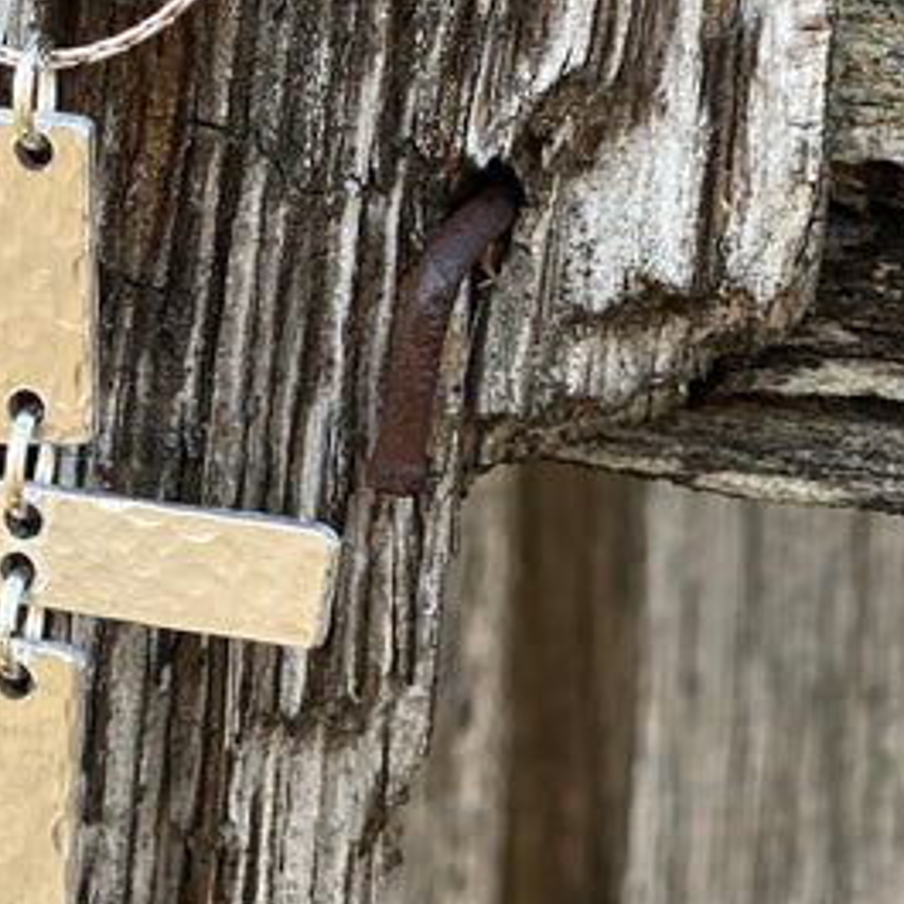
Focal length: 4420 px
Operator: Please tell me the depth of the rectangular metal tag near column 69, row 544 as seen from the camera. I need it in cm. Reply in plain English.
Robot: The depth of the rectangular metal tag near column 69, row 544 is 31.4cm.
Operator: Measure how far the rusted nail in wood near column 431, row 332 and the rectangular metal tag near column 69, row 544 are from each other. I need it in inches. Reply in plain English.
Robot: Going straight from the rusted nail in wood near column 431, row 332 to the rectangular metal tag near column 69, row 544 covers 1.2in.
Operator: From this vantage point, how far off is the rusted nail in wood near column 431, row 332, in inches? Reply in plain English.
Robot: The range from the camera to the rusted nail in wood near column 431, row 332 is 12.3in.
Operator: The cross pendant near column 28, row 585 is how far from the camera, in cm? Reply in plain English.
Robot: The depth of the cross pendant near column 28, row 585 is 31.5cm.
